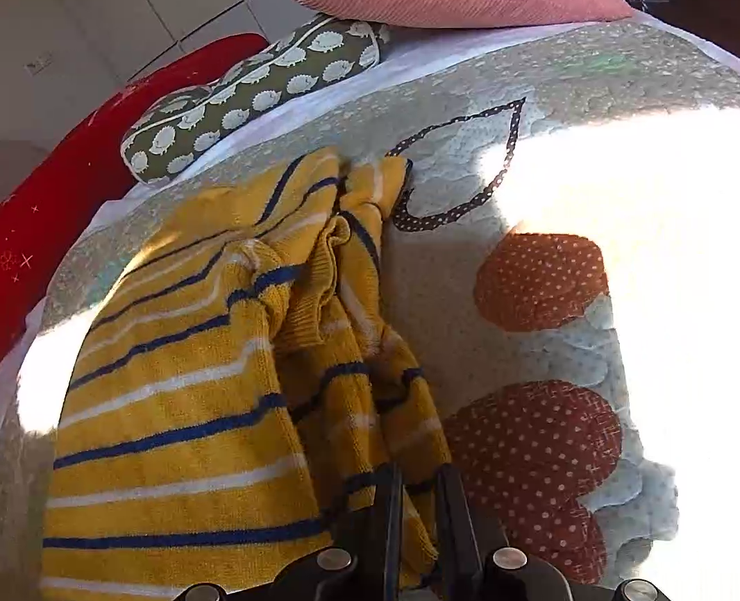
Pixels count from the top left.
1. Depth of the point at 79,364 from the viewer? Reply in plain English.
From the lens, the point at 79,364 is about 7.9 inches away.
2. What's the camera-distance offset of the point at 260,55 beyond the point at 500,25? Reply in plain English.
Seen from the camera, the point at 260,55 lies further off than the point at 500,25 by about 6.3 inches.
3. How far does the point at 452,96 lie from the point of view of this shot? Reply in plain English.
The point at 452,96 lies at roughly 12.9 inches from the camera.
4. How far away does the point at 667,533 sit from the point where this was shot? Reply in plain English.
The depth of the point at 667,533 is 3.7 inches.
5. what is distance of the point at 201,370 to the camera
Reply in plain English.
The distance between the lens and the point at 201,370 is 6.0 inches.
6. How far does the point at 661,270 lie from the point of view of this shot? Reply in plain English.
The scene depth at the point at 661,270 is 6.0 inches.
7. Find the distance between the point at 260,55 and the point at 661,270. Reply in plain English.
A string stretched from the point at 260,55 to the point at 661,270 would measure 26.9 inches.
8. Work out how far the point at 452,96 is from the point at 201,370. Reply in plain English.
The segment joining the point at 452,96 and the point at 201,370 has a length of 11.6 inches.
